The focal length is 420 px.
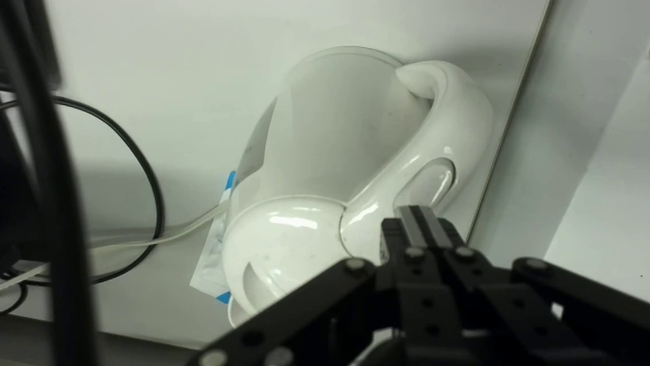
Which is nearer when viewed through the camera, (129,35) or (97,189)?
(129,35)

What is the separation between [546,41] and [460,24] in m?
0.071

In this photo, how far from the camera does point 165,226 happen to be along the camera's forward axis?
52.4cm

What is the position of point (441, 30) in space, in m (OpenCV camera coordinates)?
(0.100, -0.131, 0.359)

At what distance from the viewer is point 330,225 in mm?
202

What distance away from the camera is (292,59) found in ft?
1.296

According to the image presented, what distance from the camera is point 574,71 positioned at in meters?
0.294

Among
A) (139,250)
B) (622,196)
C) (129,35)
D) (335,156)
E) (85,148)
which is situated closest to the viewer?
(335,156)

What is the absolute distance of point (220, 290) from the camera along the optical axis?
55.7cm

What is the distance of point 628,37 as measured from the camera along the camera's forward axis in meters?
0.235

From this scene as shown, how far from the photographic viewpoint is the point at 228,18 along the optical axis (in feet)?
1.273

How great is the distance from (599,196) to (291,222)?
0.203 meters

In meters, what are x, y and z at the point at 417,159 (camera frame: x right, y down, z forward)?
(0.040, -0.010, 0.180)

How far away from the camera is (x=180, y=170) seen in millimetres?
479

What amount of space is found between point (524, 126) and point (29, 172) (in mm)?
554

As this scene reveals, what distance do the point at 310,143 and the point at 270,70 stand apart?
0.620 ft

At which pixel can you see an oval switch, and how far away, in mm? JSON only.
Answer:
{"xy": [427, 181], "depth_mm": 181}
